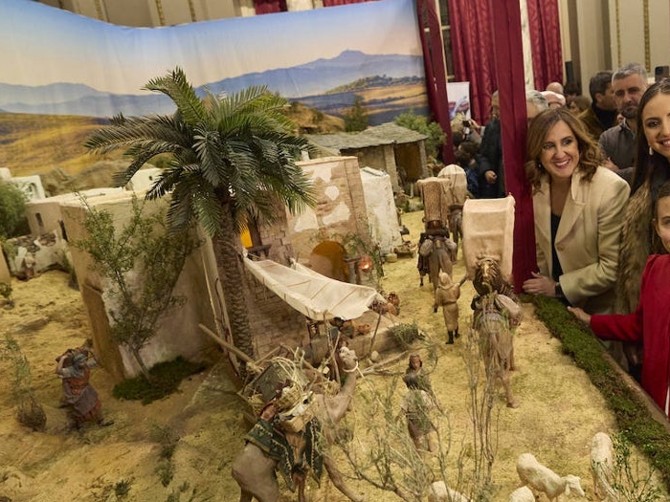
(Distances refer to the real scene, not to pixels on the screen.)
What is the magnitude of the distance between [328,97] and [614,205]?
496 inches

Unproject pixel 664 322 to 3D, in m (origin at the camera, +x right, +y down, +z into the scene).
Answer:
(2.09, 0.45, 3.11)

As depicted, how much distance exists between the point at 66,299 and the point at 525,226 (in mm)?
8219

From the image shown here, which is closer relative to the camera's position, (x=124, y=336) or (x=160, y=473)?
(x=160, y=473)

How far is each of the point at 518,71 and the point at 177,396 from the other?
5.70 m

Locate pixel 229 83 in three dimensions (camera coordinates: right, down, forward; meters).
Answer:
(-2.99, -4.86, 15.52)

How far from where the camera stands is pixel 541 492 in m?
3.33

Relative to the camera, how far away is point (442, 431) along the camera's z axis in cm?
430

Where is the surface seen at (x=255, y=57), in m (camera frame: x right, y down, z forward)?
(-2.21, -5.55, 15.27)

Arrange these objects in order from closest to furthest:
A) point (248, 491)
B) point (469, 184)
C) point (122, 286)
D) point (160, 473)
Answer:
point (248, 491), point (160, 473), point (122, 286), point (469, 184)

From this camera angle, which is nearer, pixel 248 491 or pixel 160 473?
pixel 248 491

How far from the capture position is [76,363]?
6.18m

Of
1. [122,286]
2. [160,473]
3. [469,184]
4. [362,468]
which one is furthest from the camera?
[469,184]

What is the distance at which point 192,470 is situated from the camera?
202 inches

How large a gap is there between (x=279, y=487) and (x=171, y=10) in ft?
47.5

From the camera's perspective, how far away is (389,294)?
23.6 ft

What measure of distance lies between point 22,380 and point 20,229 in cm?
549

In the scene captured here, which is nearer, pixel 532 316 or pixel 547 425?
pixel 547 425

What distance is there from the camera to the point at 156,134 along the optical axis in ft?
18.4

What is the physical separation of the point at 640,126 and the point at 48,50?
40.0ft

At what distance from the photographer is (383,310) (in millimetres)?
5466

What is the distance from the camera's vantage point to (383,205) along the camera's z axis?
9732 millimetres

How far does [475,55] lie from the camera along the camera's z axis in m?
16.2
